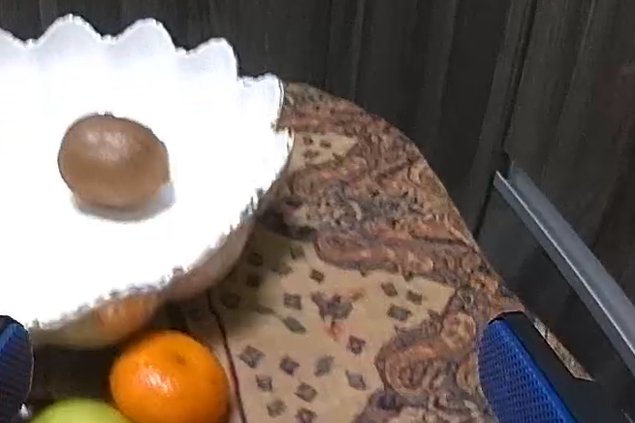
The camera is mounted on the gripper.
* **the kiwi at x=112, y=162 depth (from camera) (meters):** 0.323
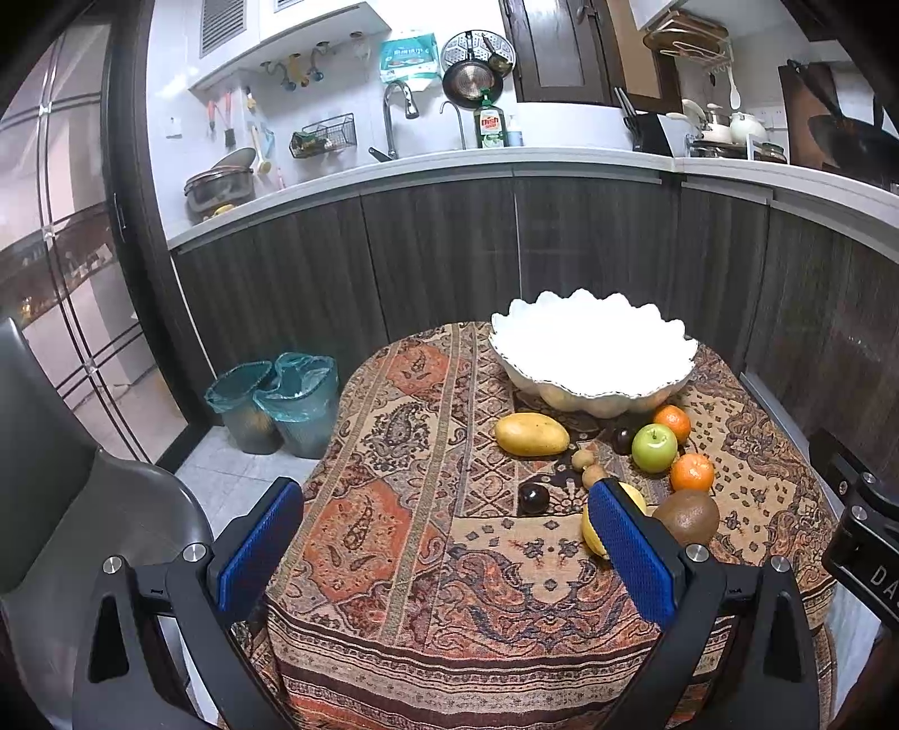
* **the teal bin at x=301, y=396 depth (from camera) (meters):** 0.960
